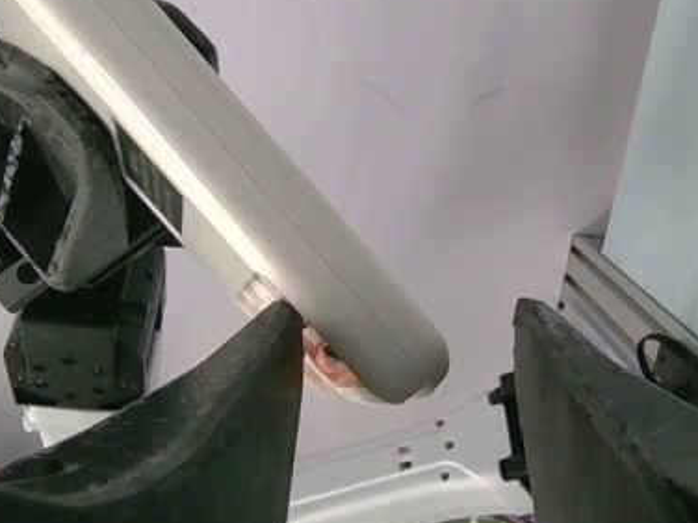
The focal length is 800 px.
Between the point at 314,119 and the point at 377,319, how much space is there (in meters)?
0.600

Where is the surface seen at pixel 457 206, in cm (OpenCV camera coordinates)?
(10.5, -5.2, 75.3)

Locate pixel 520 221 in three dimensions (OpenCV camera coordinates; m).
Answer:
(0.168, -0.039, 0.764)

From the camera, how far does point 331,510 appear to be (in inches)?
18.98

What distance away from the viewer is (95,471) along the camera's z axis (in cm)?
7.6

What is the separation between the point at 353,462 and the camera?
496 mm

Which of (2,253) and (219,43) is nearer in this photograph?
(2,253)

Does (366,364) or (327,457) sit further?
(327,457)

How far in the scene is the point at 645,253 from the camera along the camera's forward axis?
2.082ft

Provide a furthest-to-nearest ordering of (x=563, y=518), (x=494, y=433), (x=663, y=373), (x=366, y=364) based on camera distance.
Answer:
(x=663, y=373) > (x=494, y=433) > (x=366, y=364) > (x=563, y=518)

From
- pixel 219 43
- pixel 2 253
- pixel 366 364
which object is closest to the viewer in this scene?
pixel 366 364

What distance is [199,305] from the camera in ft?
2.478

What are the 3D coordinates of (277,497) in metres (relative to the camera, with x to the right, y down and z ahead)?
(-0.011, 0.036, 0.125)

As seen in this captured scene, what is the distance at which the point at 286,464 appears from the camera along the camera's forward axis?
13.2 cm

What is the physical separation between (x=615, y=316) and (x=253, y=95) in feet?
1.201

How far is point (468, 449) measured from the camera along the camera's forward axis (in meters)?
0.465

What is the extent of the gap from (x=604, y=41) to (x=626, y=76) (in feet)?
0.135

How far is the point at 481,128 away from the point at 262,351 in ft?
2.096

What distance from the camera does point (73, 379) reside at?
1.133ft

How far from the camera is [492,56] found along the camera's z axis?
2.305 ft

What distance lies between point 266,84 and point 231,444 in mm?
631

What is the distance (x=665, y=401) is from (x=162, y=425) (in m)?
0.059

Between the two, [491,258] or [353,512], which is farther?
[491,258]
